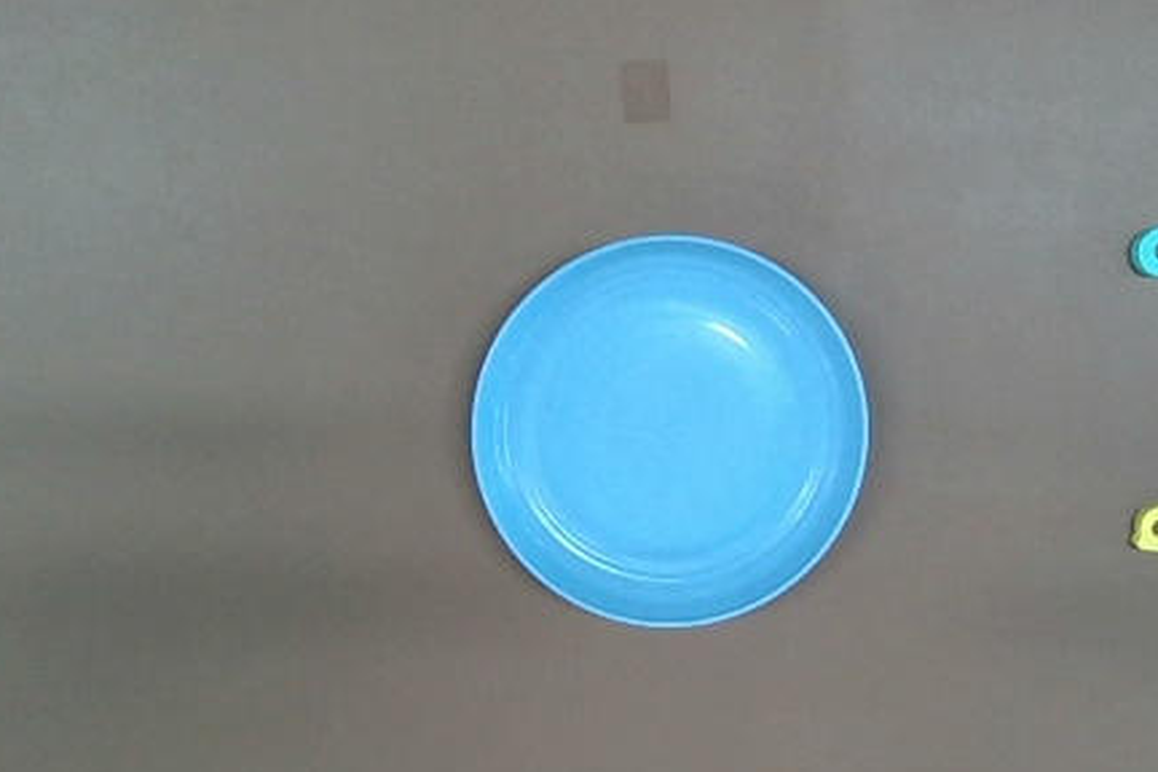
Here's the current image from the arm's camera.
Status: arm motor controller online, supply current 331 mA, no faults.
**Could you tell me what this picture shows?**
It shows a round blue plate on a plain brownish-grey surface, with two small colourful pieces partly visible at the right edge.

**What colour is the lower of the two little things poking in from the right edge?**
It is yellow.

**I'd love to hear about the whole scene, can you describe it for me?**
A shiny, empty blue plate sits near the middle of a plain brownish-grey surface, seen from above. Above it there is a small, slightly darker square patch on the surface. At the right edge, a turquoise piece and a yellow piece are cut off by the frame.

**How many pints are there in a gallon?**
There are 8 pints in a gallon.

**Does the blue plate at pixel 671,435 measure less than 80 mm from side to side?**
no

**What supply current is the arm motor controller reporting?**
It is reporting 331 mA.

